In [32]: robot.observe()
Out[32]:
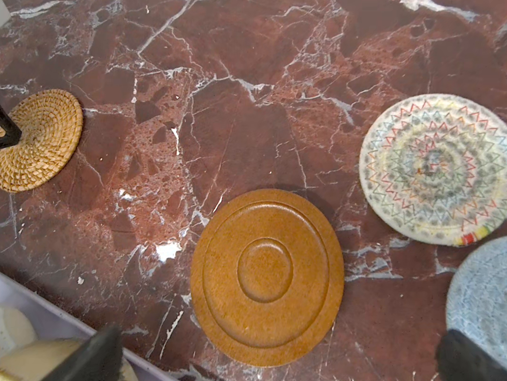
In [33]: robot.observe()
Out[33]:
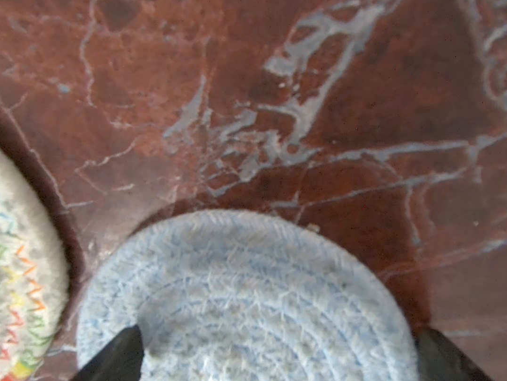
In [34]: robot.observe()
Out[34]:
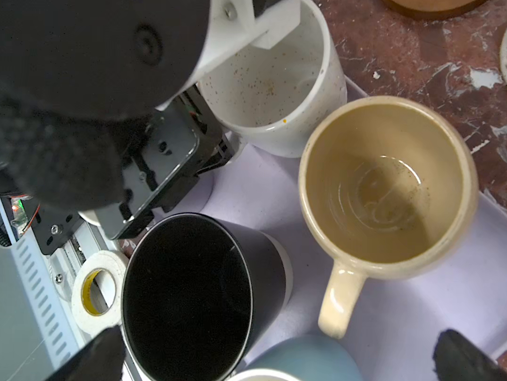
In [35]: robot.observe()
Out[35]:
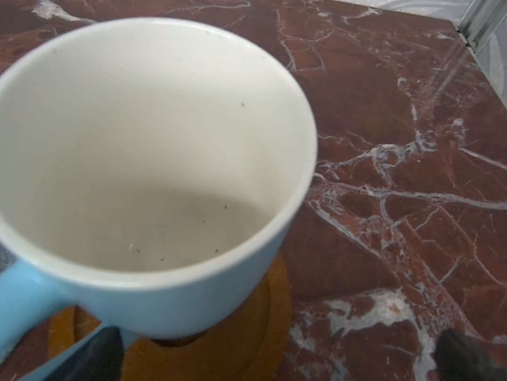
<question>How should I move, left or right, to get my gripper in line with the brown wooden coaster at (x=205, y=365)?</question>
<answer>left</answer>
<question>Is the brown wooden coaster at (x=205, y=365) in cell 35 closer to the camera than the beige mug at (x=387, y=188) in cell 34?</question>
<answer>yes</answer>
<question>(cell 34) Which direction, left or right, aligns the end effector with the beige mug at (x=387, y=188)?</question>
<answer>right</answer>
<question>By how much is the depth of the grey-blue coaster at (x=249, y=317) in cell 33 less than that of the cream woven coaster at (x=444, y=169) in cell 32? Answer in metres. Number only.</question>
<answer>0.13</answer>
